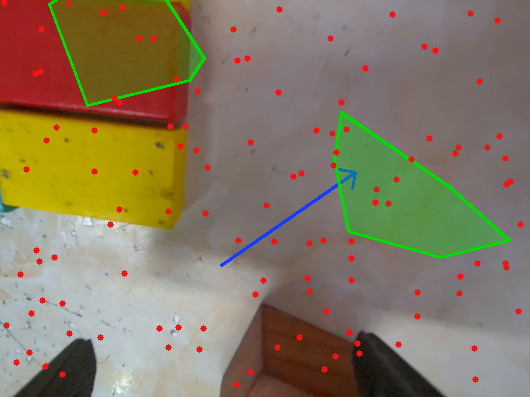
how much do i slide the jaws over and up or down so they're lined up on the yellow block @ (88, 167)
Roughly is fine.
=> Left 2 in, up 2 in
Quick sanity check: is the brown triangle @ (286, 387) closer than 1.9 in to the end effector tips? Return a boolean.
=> True
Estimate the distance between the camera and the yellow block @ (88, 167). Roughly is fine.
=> 4 in
